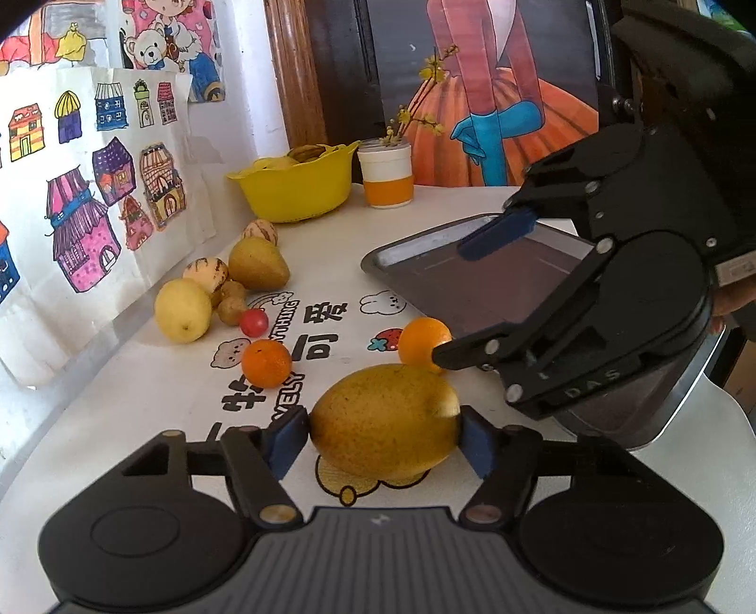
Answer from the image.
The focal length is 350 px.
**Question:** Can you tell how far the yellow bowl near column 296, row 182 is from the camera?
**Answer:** 0.447 m

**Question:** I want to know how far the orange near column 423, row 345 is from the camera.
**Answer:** 0.198 m

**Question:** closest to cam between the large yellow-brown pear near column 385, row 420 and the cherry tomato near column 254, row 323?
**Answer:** the large yellow-brown pear

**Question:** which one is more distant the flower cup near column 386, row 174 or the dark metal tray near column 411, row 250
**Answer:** the flower cup

